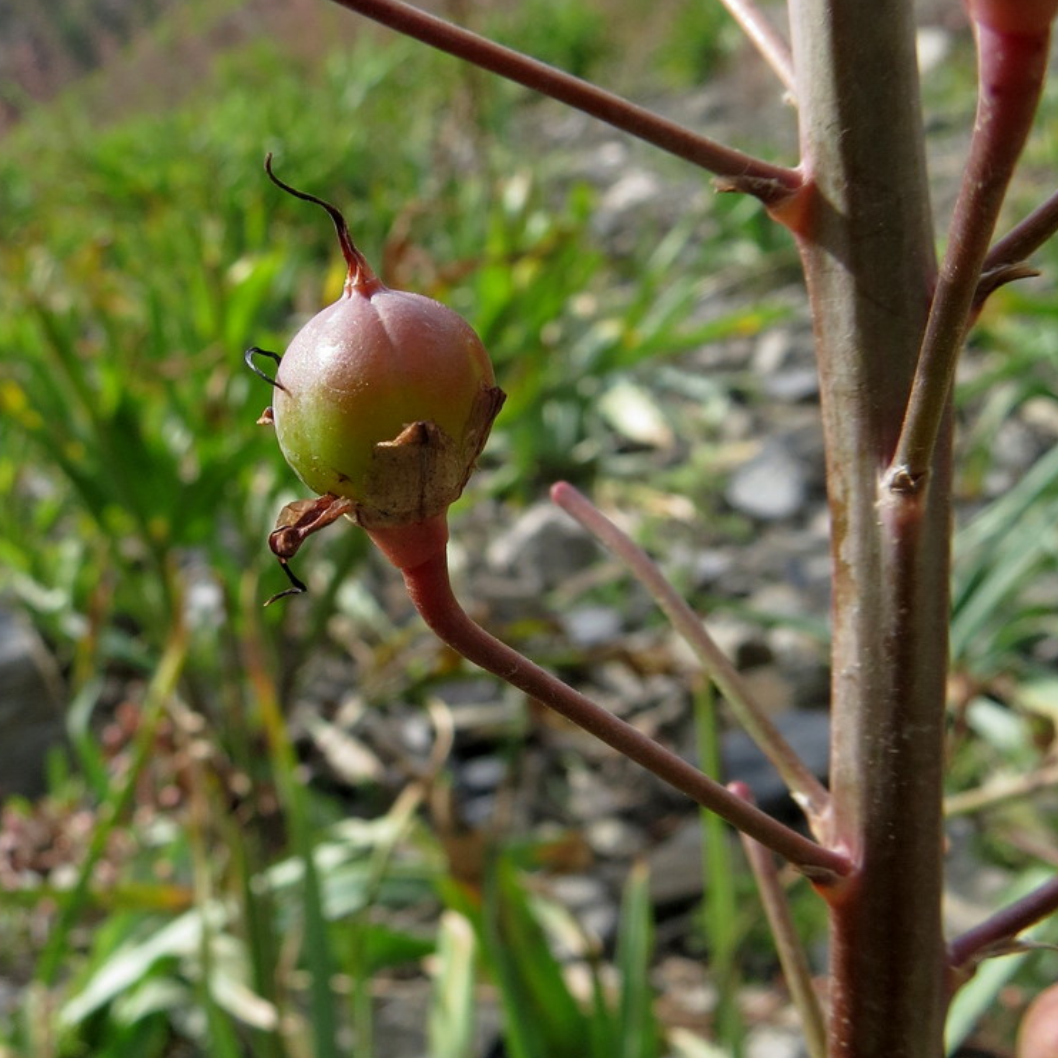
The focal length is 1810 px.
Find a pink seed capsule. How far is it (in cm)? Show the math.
Position in the image: (384, 398)
Edge pixels: (332, 207), (404, 522)
Size in the image = sqrt((404 - 332)^2 + (522 - 207)^2) = 323 px
Physical size: about 1.8 cm
Distance from the camera = focal length * physical size / size in the image = 1810 * 1.8 / 323 = 10.1 cm
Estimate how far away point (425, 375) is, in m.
0.101
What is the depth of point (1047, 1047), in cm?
13.4
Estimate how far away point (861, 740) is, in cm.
13.0
